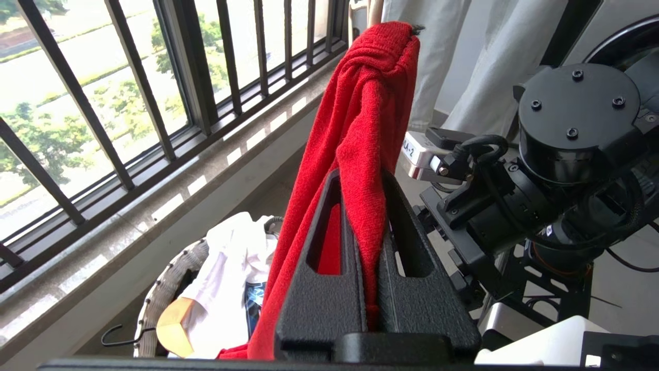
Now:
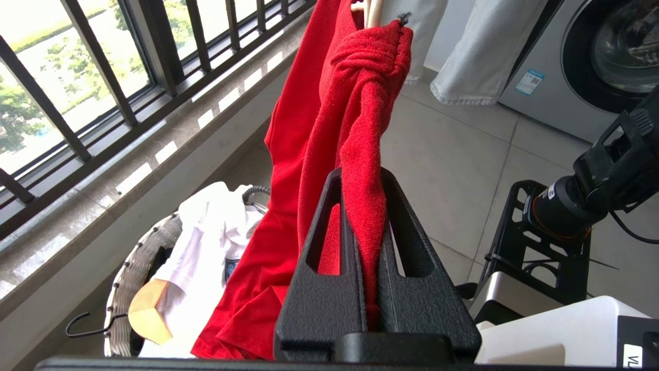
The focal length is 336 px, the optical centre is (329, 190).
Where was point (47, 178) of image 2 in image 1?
[96, 203]
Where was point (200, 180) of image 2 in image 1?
[226, 210]
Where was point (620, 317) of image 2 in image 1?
[585, 333]
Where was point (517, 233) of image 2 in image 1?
[519, 268]
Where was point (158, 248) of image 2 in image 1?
[185, 270]
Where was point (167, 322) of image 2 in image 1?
[190, 338]
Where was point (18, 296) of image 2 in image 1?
[62, 307]
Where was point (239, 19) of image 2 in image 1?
[269, 69]
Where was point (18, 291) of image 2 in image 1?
[62, 304]
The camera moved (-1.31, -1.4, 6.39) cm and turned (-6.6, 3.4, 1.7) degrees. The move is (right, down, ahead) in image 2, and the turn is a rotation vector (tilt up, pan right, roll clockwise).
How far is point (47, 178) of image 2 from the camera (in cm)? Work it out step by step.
Same point in image 1: (96, 203)
Lens distortion: small
Corrected for the turn = (96, 203) rotated by (6.6, -3.4, -1.7) degrees = (65, 171)
Shift in x = 65 − 47 = 18 px
Pixels from centre = 65 − 329 = -264 px
Depth = (focal length × move right − pixels from centre × move ahead) ÷ shift = (336 × (-1.31) − (-264) × 6.39) ÷ 18 = (-440.16 − (-1686.96)) ÷ 18 = 1246.8 ÷ 18 = 69.3 cm
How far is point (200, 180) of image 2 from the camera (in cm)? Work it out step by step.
Same point in image 1: (226, 210)
Lens distortion: small
Corrected for the turn = (226, 210) rotated by (6.6, -3.4, -1.7) degrees = (204, 175)
Shift in y = 175 − 180 = -5 px, too small to triangulate
Estimated depth ≈ 100.6 cm
